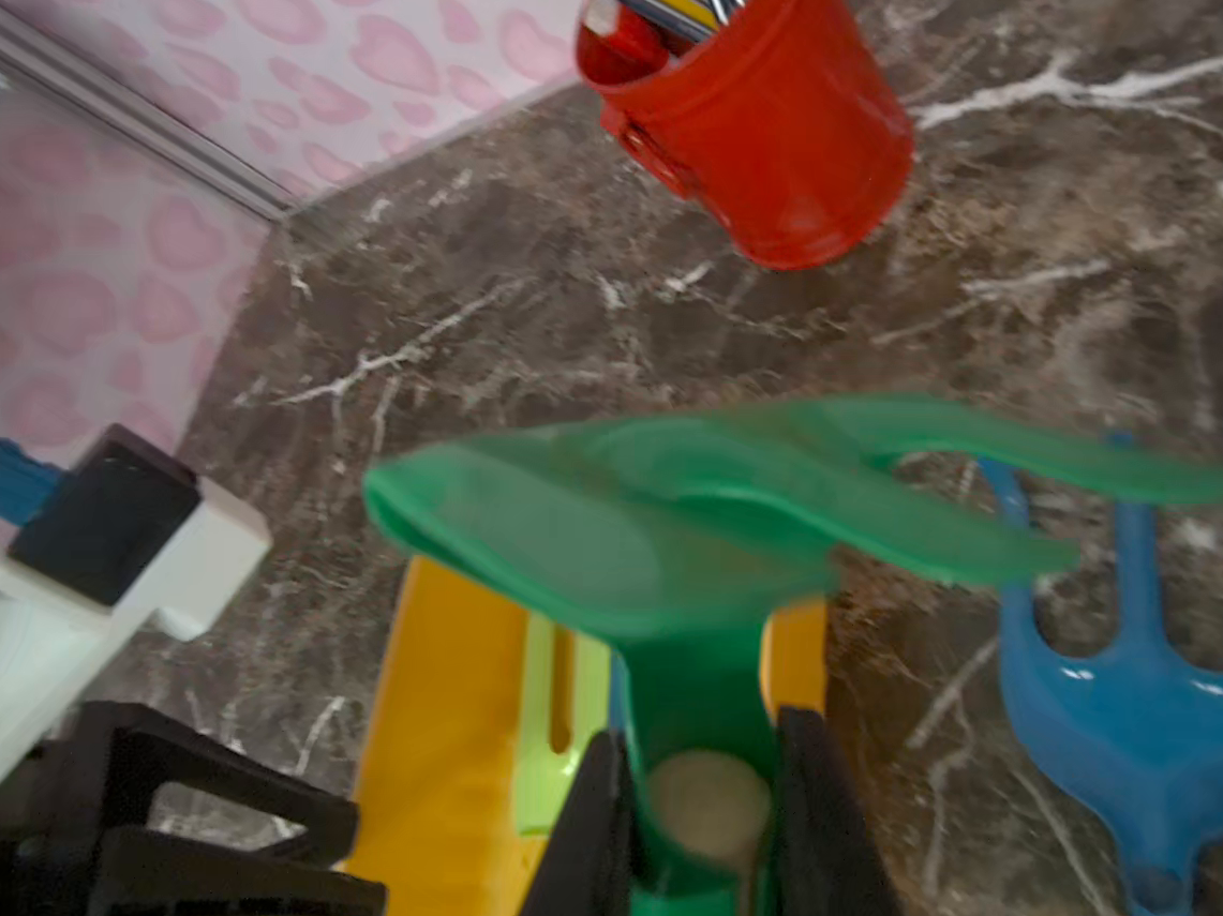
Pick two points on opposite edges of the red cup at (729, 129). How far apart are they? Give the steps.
Actual size ≈ 8.9 cm
Edges: (656, 175), (864, 46)
Apparent size = √((864 - 656)² + (175 - 46)²) = 245 px
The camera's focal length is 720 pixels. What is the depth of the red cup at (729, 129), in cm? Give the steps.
Distance = focal length × actual size / apparent size = 720 × 8.9 / 245 = 26.2 cm
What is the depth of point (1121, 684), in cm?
19.0
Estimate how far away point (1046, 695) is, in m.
0.199
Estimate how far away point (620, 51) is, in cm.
28.6
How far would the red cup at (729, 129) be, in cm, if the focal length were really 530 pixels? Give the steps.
Distance = focal length × actual size / apparent size = 530 × 8.9 / 245 = 19.3 cm
